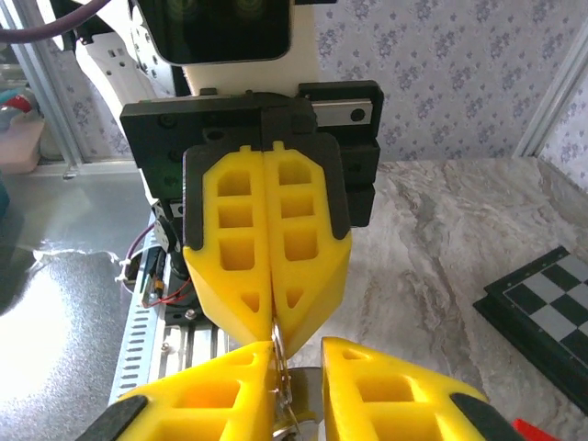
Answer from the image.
The depth of the point at (490,259) is 0.579 m.
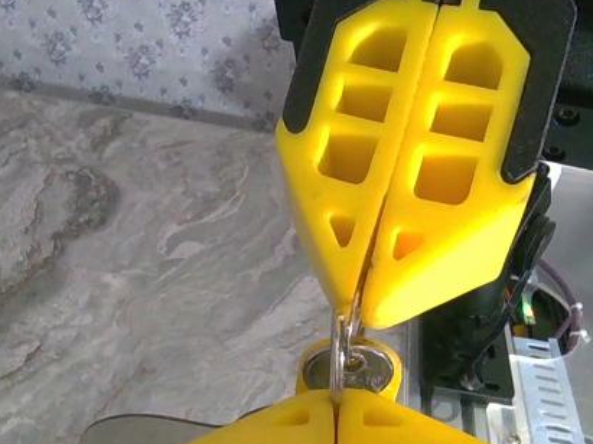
The depth of the point at (372,304) is 0.100 m.
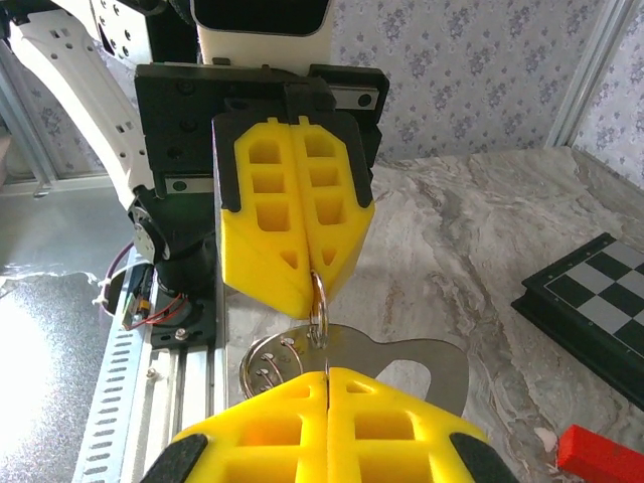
The depth of the point at (220,206) is 0.119 m.
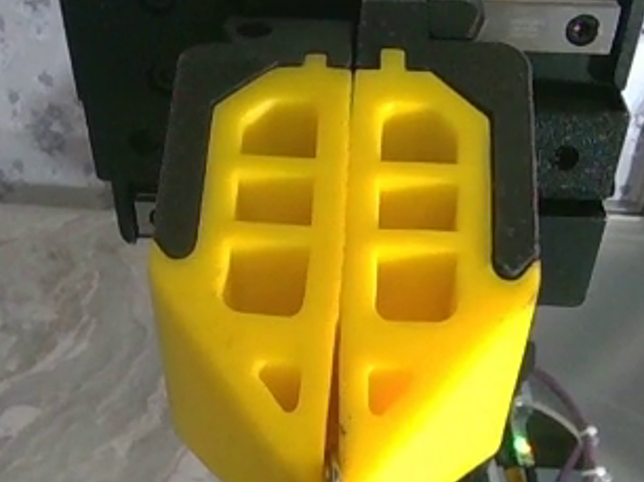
The depth of the point at (533,371) is 0.556 m.
